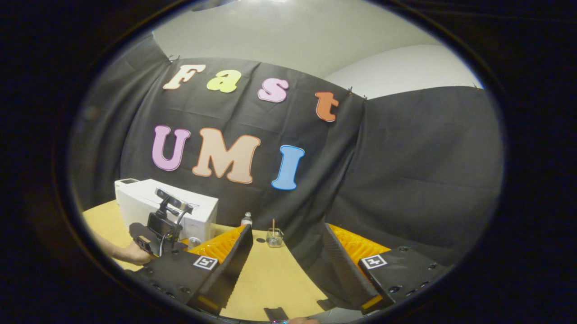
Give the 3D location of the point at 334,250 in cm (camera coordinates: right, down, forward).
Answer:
(3.8, 8.2, 9.8)

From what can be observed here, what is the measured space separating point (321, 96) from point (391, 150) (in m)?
0.63

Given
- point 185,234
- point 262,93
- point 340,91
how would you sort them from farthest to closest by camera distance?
1. point 340,91
2. point 262,93
3. point 185,234

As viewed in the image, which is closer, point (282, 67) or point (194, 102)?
point (194, 102)

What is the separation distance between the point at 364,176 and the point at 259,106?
0.78 metres

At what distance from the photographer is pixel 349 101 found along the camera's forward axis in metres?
0.96

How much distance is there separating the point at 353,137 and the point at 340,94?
1.377ft

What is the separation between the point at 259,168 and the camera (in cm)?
77.1

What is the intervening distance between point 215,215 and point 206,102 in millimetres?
727

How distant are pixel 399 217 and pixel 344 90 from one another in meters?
1.10

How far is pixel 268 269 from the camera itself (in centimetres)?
42.7

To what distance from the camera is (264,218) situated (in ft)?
2.56

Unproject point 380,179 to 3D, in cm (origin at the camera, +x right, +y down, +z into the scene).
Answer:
(47.8, 8.3, 64.6)

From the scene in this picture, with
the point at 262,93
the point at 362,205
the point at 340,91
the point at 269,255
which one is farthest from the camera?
the point at 340,91

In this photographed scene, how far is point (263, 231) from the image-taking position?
30.54 inches

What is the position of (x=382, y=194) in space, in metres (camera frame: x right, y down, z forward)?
(0.465, 0.163, 0.597)

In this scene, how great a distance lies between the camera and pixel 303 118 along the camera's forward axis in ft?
2.82

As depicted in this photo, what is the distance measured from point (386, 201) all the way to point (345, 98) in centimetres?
90.1

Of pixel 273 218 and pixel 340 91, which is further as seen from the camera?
pixel 340 91

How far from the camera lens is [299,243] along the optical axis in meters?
0.86

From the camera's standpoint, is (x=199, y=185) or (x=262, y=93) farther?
(x=262, y=93)

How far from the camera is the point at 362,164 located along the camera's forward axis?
798mm

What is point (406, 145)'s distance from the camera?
0.56 metres
